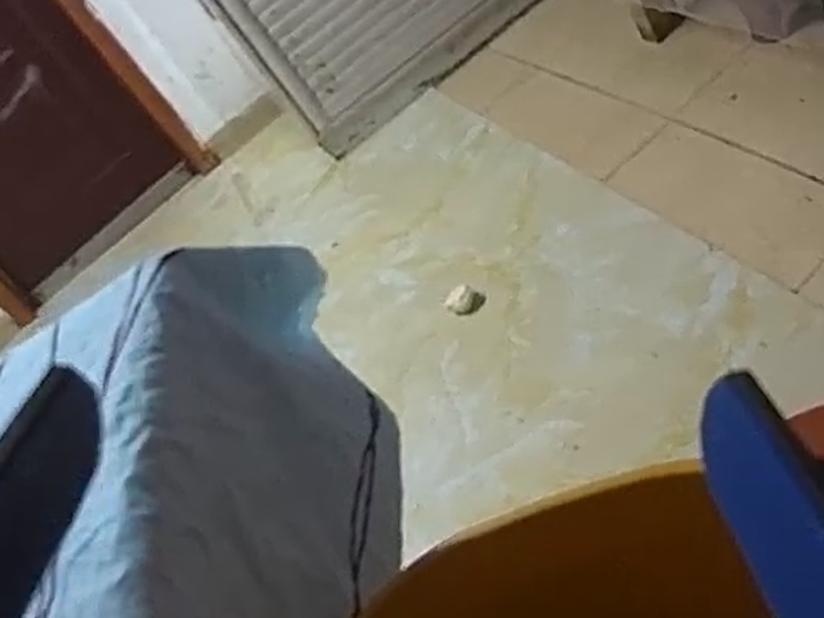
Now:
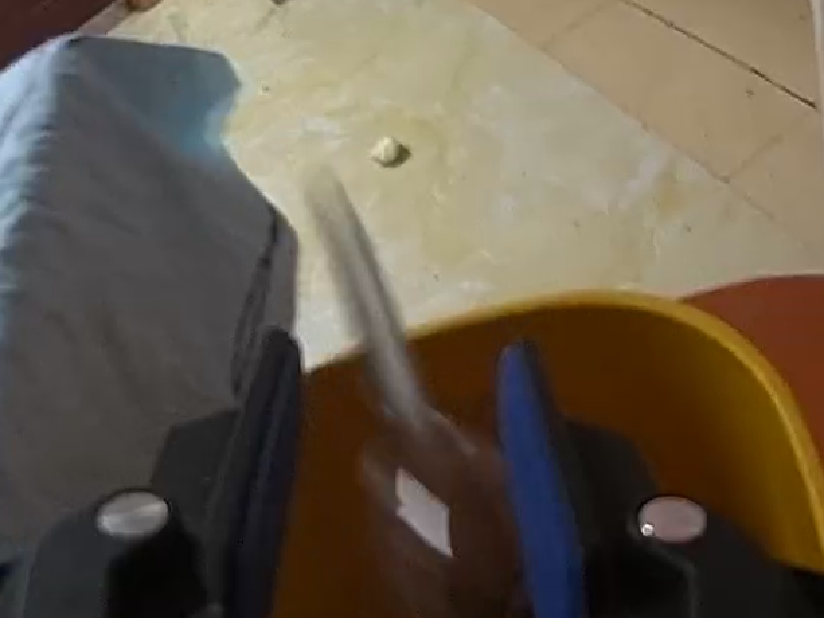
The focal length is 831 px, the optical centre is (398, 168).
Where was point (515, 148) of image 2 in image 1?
[587, 284]
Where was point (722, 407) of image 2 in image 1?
hidden
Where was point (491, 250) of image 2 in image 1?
[573, 387]
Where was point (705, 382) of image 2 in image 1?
hidden
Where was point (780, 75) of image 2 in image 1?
out of view
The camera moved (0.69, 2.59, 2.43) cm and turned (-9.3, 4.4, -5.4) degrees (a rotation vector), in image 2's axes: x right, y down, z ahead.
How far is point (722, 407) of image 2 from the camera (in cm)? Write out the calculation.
Match in image 1: hidden, so can't triangulate
Estimated depth ~ 25.0 cm
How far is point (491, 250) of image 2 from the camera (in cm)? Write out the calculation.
Match in image 1: (573, 387)
Lens distortion: too large to triangulate
Estimated depth ~ 120.1 cm
